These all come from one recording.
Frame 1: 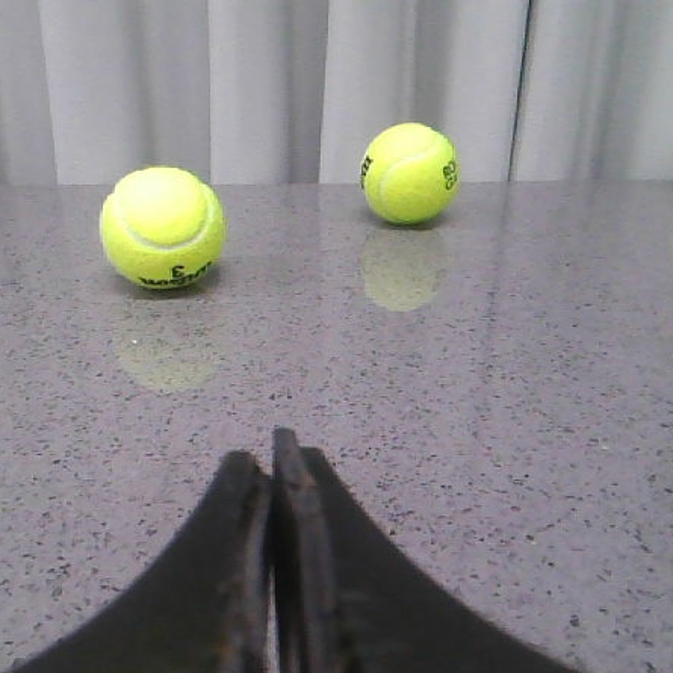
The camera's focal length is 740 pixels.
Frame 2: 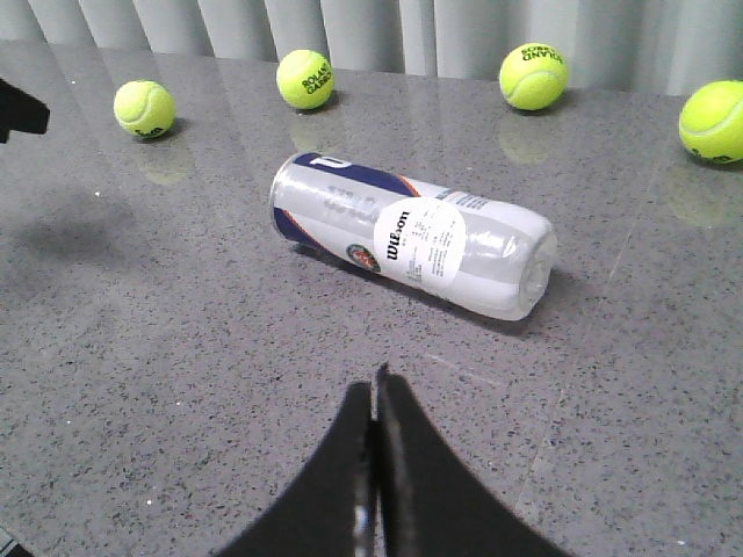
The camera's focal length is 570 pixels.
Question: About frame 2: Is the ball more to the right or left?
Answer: Right.

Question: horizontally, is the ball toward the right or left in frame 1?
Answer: Left.

